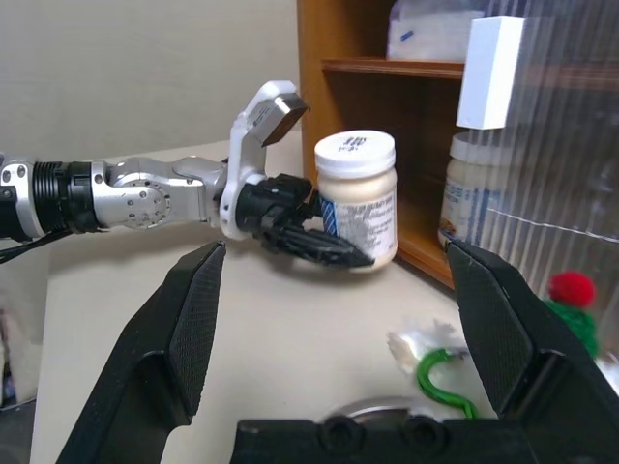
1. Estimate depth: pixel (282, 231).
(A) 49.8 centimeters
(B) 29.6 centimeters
(B) 29.6 centimeters
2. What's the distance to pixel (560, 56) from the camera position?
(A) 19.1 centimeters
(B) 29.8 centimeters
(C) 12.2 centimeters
(A) 19.1 centimeters
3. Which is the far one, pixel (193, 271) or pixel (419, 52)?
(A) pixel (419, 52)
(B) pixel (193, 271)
(A) pixel (419, 52)
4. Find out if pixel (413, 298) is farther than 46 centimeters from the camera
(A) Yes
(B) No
(B) No
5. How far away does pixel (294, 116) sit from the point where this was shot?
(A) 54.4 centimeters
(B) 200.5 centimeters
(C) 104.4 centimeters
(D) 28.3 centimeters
(D) 28.3 centimeters
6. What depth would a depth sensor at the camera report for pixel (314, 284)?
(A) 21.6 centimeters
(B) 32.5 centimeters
(B) 32.5 centimeters
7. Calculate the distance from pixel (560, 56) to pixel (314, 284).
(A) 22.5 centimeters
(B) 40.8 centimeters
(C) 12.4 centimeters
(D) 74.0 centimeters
(A) 22.5 centimeters
